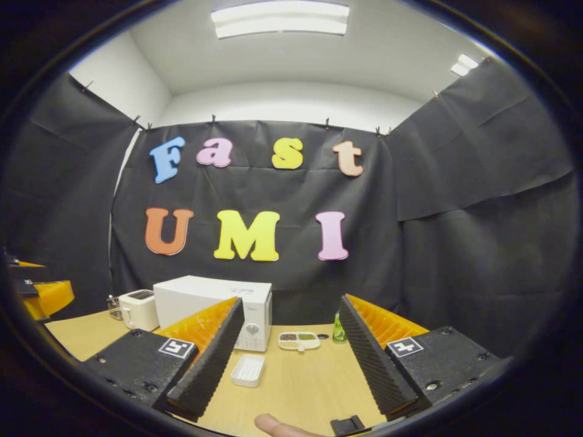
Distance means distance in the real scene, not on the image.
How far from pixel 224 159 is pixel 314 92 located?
154.9 cm

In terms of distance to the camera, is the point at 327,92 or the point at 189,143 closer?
the point at 189,143

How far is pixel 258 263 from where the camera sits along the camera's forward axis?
998 millimetres

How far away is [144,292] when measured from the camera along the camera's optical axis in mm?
615

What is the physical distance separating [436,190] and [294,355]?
1021 millimetres

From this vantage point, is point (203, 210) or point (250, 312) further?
point (203, 210)

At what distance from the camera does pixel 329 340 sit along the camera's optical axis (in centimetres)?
63.5

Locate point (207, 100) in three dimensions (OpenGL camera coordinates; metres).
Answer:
(-0.940, 1.532, -1.658)

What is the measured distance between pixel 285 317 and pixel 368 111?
2.29 metres

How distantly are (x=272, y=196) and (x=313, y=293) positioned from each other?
65.0 centimetres

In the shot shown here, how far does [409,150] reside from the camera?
3.177 ft

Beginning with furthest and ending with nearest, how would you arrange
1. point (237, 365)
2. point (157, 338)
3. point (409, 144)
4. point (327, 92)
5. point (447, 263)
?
point (327, 92) → point (409, 144) → point (447, 263) → point (237, 365) → point (157, 338)

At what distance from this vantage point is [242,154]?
113.3 centimetres

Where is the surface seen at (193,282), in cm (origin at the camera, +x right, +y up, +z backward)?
(-42.3, -31.3, -72.1)

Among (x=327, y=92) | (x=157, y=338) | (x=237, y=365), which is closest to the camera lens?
(x=157, y=338)

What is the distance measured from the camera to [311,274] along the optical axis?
990 mm

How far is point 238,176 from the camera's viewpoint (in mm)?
1099

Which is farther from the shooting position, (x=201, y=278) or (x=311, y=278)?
(x=311, y=278)

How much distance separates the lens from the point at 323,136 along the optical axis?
3.979 feet

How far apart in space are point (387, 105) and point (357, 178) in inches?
66.43

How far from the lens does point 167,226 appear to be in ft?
3.10

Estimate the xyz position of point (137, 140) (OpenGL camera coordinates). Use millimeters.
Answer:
(-1074, 633, -925)

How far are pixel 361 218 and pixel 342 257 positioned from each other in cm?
27.3
